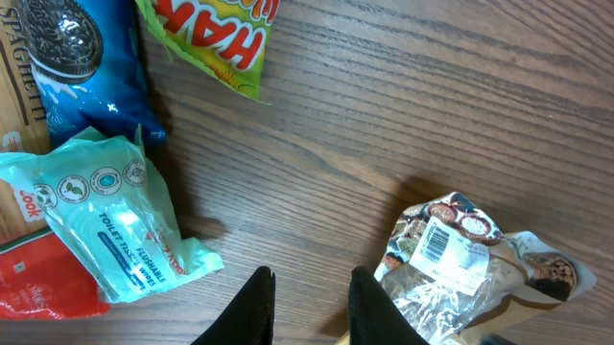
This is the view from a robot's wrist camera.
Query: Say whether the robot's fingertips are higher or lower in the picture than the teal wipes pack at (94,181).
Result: lower
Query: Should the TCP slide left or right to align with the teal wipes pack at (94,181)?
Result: left
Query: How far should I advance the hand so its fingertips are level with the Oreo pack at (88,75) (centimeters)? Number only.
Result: 8.0
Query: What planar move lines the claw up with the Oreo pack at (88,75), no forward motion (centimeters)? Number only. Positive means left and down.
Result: (+10.3, -5.0)
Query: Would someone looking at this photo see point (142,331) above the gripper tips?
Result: no
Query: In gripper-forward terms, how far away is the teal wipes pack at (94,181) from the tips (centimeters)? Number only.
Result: 6.7
